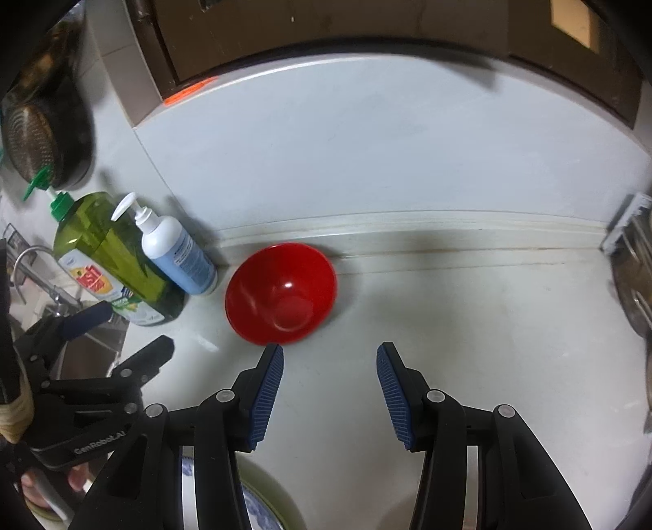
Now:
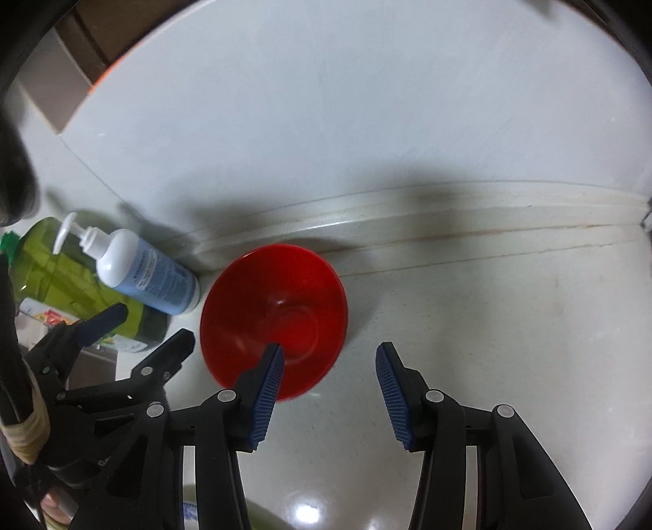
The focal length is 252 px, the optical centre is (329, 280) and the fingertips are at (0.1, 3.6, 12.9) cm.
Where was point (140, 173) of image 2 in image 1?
[196, 176]
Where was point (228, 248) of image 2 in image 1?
[248, 246]
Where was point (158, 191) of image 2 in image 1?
[205, 193]
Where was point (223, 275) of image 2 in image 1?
[248, 261]
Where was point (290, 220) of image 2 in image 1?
[298, 229]
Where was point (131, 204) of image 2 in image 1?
[178, 198]
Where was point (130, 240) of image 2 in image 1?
[176, 225]
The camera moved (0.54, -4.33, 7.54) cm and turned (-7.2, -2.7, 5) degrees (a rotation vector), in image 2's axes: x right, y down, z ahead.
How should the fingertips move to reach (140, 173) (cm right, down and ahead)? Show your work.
Match in image 1: (196, 176)
Lens distortion: too large to triangulate
Depth ~ 14.7 cm
Right of the camera ~ -15.4 cm
Down from the camera ~ -8.7 cm
Offset = (right, down, depth) - fingertips = (-15.4, -8.7, 14.7) - (0.1, 3.6, 12.9) = (-15.5, -12.3, 1.8) cm
If I closed now, would that point be between the fingertips? no
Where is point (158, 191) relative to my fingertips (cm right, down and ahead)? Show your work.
Match in image 1: (205, 193)
Lens distortion: too large to triangulate
Depth ~ 16.9 cm
Right of the camera ~ -14.7 cm
Down from the camera ~ -7.6 cm
Offset = (right, down, depth) - fingertips = (-14.7, -7.6, 16.9) - (0.1, 3.6, 12.9) = (-14.8, -11.2, 4.0) cm
If I closed now, would that point be between the fingertips? no
